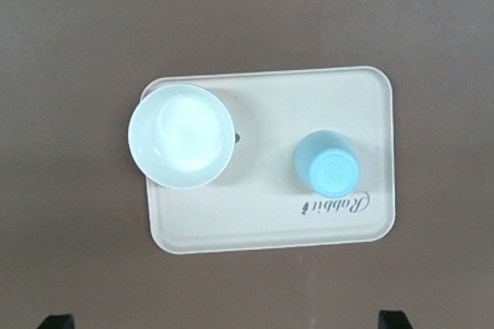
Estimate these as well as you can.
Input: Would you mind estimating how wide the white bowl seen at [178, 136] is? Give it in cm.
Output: roughly 11.9cm
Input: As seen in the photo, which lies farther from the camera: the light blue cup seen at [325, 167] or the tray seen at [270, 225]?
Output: I think the tray.
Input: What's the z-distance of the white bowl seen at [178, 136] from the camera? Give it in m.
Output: 0.616m, roughly.
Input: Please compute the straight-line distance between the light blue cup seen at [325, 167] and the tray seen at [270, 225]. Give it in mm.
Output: Just about 140mm.
